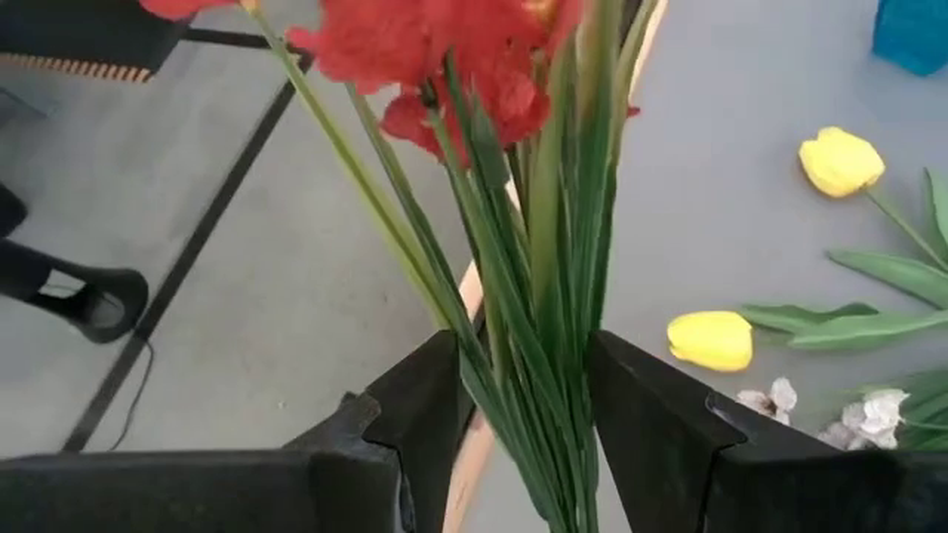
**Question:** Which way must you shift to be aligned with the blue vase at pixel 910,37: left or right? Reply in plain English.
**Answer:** The blue vase at pixel 910,37? right.

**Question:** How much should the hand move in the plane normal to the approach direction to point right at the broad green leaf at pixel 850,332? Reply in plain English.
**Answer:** The gripper should go 19.6 cm right and 6.7 cm down.

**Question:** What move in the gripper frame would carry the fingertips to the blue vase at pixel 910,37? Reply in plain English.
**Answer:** In the end effector's own frame, reaching the blue vase at pixel 910,37 takes a move of 27.3 cm right, 9.3 cm up and 25.2 cm forward.

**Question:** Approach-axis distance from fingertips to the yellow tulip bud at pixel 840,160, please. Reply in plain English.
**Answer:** Still 20.1 cm.

